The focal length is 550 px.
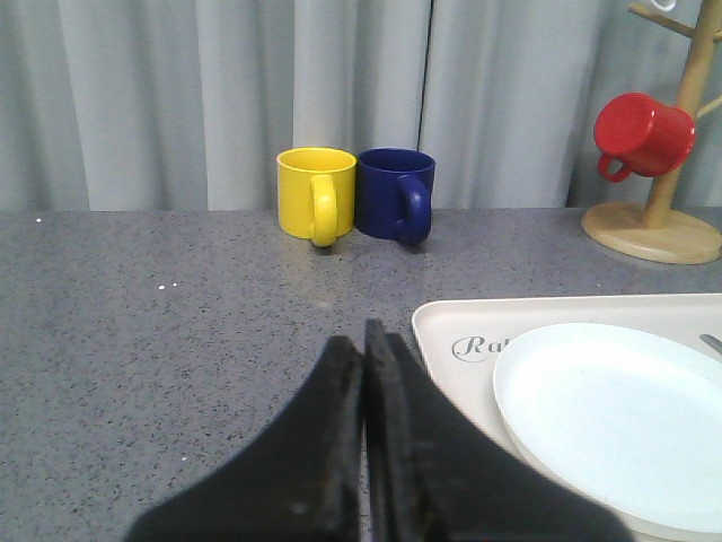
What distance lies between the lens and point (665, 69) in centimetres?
65.9

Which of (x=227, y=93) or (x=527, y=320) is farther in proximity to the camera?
(x=227, y=93)

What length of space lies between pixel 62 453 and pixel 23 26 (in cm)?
48.7

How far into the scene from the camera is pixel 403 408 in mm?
86

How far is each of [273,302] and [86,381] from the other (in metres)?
0.160

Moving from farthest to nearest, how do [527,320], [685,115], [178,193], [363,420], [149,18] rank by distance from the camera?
[178,193] → [149,18] → [685,115] → [527,320] → [363,420]

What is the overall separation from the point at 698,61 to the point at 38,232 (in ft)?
2.332

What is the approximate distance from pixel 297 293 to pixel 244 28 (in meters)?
0.298

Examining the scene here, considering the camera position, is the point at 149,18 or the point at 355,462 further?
the point at 149,18

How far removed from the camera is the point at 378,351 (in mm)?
110

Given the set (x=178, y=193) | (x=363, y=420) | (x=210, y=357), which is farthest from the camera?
(x=178, y=193)

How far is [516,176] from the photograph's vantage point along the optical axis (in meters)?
0.706

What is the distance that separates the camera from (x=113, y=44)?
0.593m

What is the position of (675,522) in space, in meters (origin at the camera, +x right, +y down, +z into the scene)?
(0.169, 0.149, 0.301)

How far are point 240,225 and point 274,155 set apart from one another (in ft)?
0.329

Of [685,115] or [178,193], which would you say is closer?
[685,115]

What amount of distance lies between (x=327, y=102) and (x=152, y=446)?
1.382 feet

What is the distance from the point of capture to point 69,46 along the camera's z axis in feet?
1.908

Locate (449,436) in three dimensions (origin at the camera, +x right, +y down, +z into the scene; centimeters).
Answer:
(1.2, 2.7, 7.7)

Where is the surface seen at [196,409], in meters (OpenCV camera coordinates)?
(-0.111, 0.109, 0.372)

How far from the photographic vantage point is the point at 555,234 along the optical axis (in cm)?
64.7

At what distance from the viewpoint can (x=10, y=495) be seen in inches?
12.12

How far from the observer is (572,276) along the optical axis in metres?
0.558
